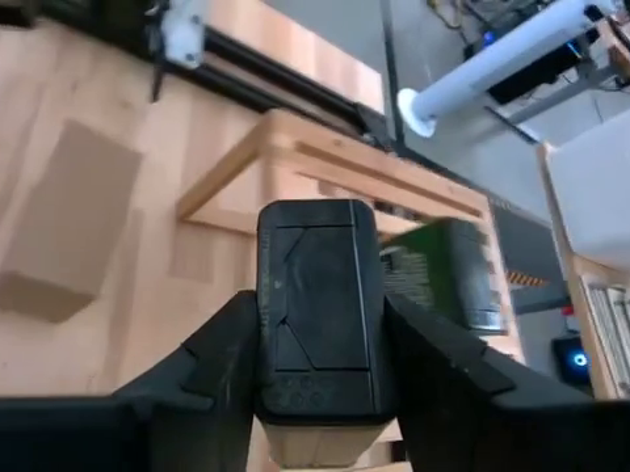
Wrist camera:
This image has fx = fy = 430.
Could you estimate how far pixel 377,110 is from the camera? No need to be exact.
0.6 meters
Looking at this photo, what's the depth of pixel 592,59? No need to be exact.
2.3 meters
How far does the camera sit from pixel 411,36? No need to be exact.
2.6 meters
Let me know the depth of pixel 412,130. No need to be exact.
2.3 meters
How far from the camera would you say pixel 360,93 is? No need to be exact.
0.6 meters
